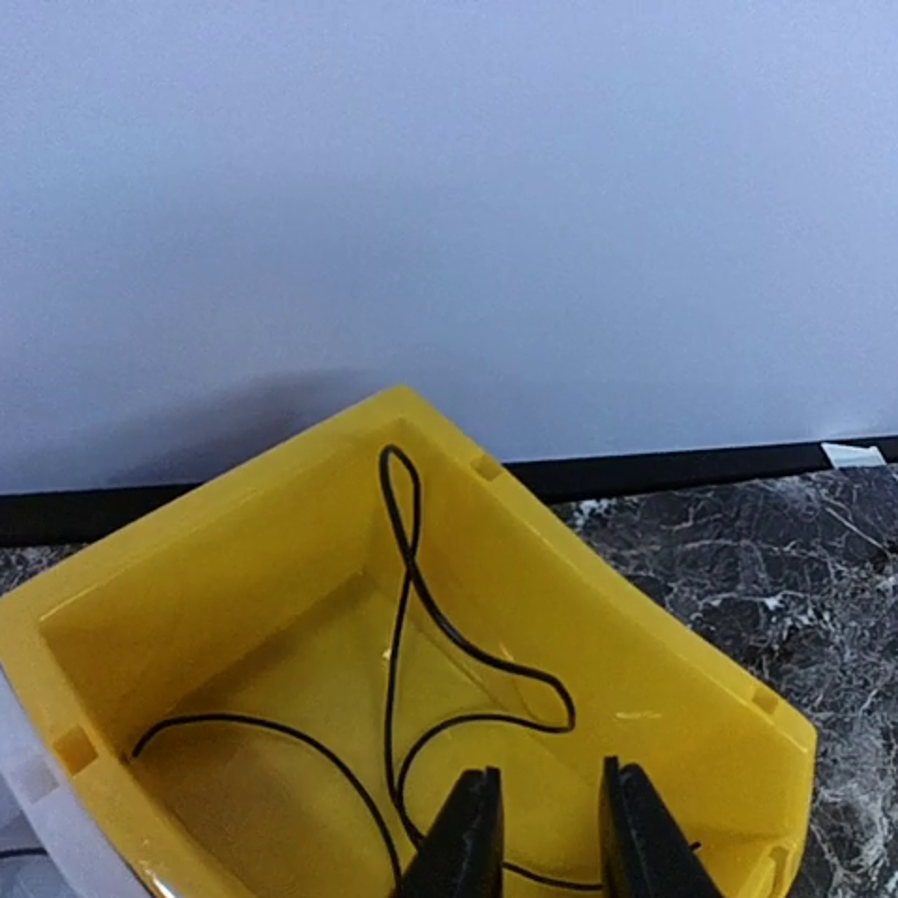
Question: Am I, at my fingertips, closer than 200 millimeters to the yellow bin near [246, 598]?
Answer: yep

